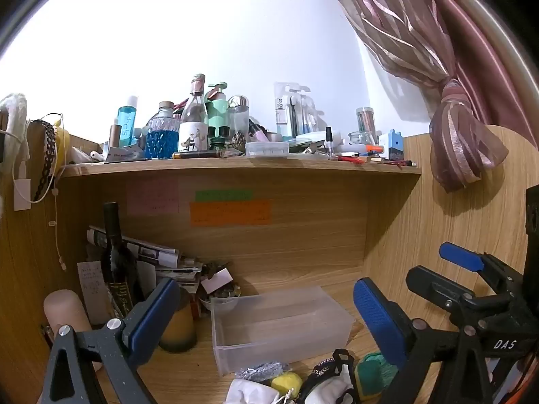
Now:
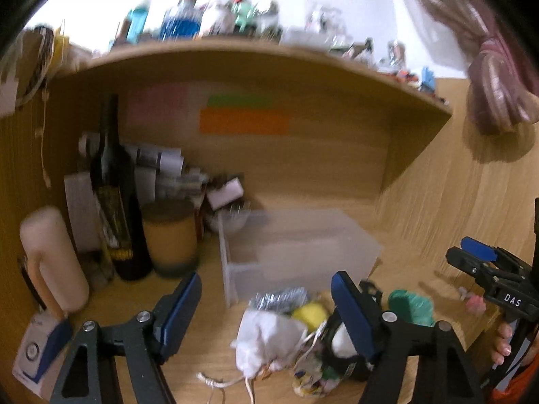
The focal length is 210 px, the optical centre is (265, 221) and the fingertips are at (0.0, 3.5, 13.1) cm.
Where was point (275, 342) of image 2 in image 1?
[253, 403]
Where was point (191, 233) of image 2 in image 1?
[188, 316]
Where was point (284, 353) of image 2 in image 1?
out of view
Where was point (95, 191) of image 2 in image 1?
[106, 282]
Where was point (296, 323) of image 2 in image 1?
[270, 389]
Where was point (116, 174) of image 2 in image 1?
[122, 270]
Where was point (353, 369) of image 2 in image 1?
out of view
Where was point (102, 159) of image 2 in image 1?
[111, 258]
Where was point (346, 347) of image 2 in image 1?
out of view
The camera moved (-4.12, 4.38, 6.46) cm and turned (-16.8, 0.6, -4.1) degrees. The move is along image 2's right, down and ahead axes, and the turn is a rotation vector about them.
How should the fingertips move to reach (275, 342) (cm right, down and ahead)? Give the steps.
Same point in image 1: (253, 403)
Lens distortion: too large to triangulate
Depth by eye ≈ 18.0 cm
Right of the camera ≈ 0.9 cm
Down from the camera ≈ 11.8 cm
From the fingertips = (right, down, depth) - fingertips = (0.9, 11.8, 18.0) - (0.0, 3.5, 13.1) = (0.9, 8.3, 4.9) cm
Would the fingertips close on that exact spot? no
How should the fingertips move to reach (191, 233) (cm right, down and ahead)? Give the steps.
Same point in image 1: (188, 316)
Lens distortion: too large to triangulate
Depth by eye ≈ 30.2 cm
Right of the camera ≈ -11.1 cm
Down from the camera ≈ 1.8 cm
From the fingertips = (right, down, depth) - fingertips = (-11.1, 1.8, 30.2) - (0.0, 3.5, 13.1) = (-11.1, -1.7, 17.1) cm
Would the fingertips close on that exact spot? no
